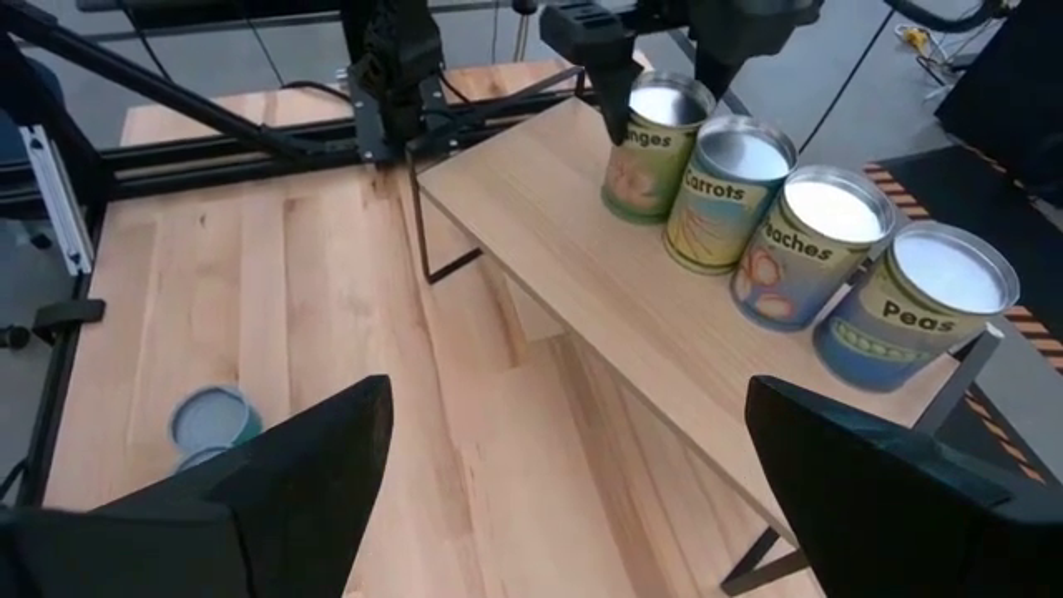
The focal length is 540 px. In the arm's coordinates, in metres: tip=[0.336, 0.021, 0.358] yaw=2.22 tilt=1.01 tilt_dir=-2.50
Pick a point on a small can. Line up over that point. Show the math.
Small can: pixel (939, 283)
Spot straight below the gripper: below the picture
Error right in the picture: about 0.228 m
Error up in the picture: about 0.143 m
Picture right, in the arm's axes = (cos(yaw), sin(yaw)) = (cos(2.22), sin(2.22)) = (-0.605, 0.797)
Picture up, in the arm's axes = (-sin(yaw), cos(yaw)) = (-0.797, -0.605)
Move = error right * picture right + error up * picture up = 0.228 * (-0.605, 0.797) + 0.143 * (-0.797, -0.605) = (-0.252, 0.095) m
Goal = tip + move = (0.336, 0.021) + (-0.252, 0.095) = (0.084, 0.116) m
Length of the move = sqrt((-0.252)^2 + 0.095^2) = 0.269 m
Already lined up (within 0.02 m)? 0.269 >= 0.02, so no
